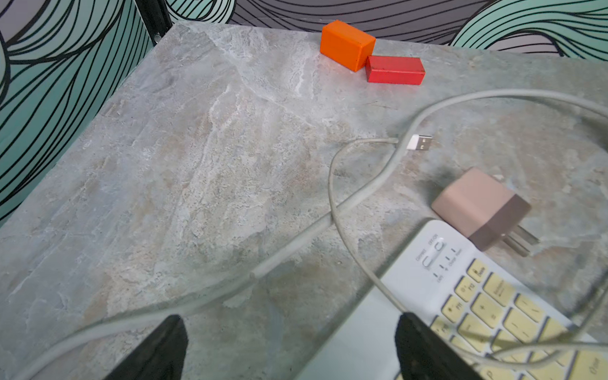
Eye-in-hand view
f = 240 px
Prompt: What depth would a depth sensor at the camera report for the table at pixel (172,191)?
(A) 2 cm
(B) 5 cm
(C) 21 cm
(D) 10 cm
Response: C

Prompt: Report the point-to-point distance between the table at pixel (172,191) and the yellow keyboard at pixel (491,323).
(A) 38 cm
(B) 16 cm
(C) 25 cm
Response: C

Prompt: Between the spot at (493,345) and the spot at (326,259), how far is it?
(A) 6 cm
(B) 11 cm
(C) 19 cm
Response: B

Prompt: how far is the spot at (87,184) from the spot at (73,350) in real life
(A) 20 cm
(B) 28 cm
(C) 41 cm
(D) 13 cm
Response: D

